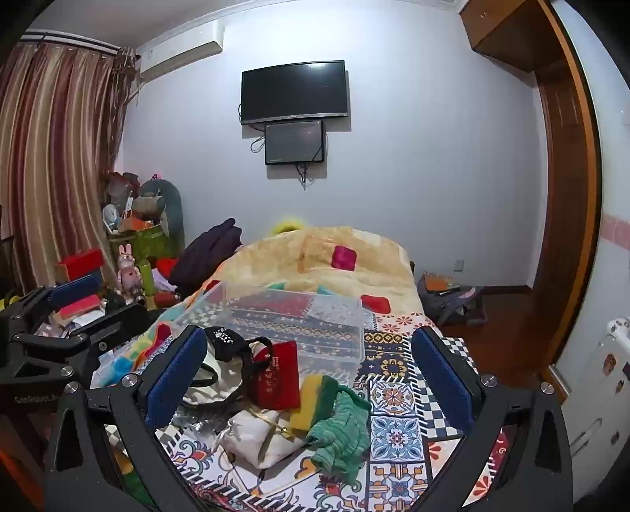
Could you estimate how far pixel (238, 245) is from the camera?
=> 110.3 cm
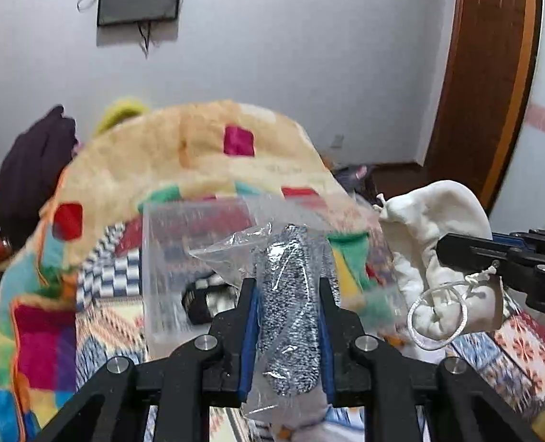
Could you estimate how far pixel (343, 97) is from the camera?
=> 171.3 cm
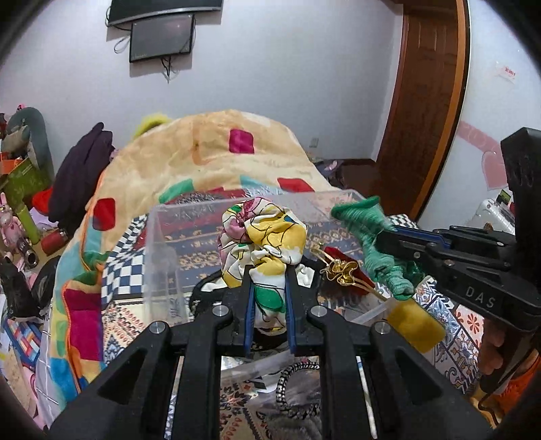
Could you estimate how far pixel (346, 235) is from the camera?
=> 30.6 cm
